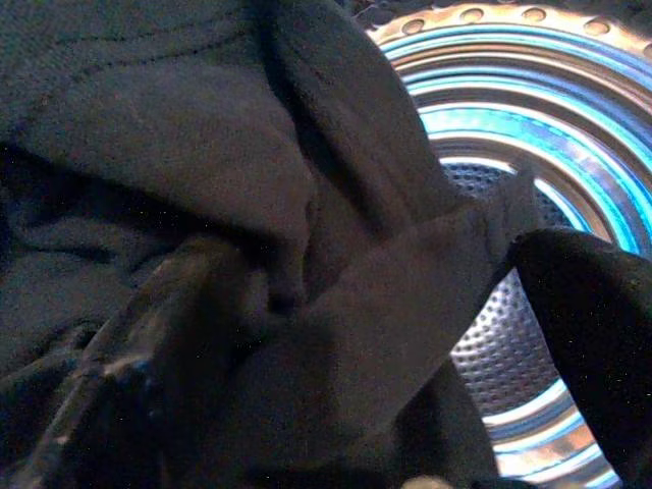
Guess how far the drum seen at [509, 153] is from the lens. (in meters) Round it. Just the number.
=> 0.47
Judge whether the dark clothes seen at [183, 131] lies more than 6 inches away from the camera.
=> no
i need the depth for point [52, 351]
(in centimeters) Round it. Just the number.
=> 8
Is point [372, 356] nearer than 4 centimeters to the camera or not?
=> no
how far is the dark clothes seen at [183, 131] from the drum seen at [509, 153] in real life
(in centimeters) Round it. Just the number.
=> 47
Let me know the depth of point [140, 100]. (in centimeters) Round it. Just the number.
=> 7
